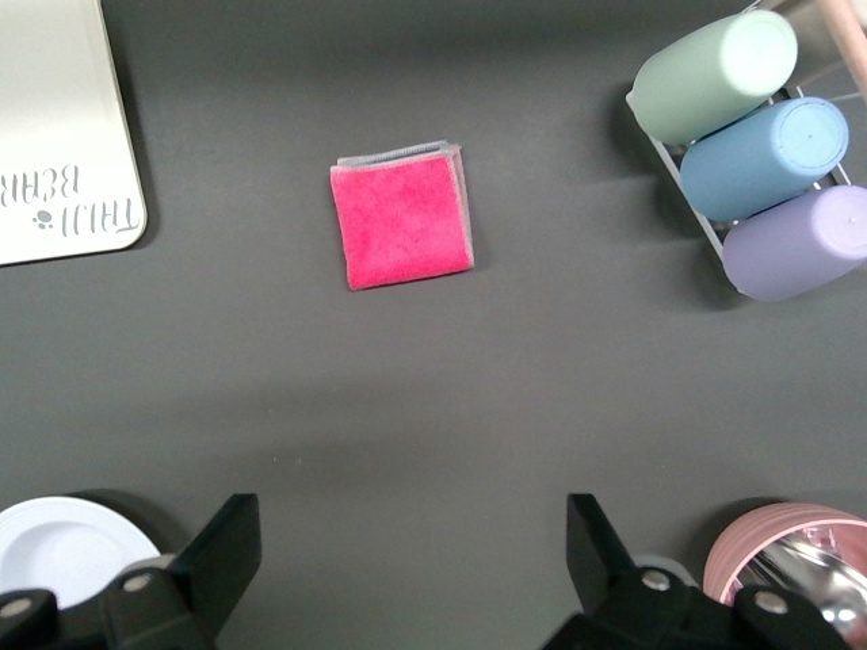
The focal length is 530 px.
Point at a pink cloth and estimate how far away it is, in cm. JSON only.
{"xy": [401, 199], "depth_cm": 49.0}
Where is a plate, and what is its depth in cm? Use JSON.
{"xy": [64, 545], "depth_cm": 56.2}
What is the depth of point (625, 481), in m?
0.54
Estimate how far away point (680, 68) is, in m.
0.37
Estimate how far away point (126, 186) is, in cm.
50.4
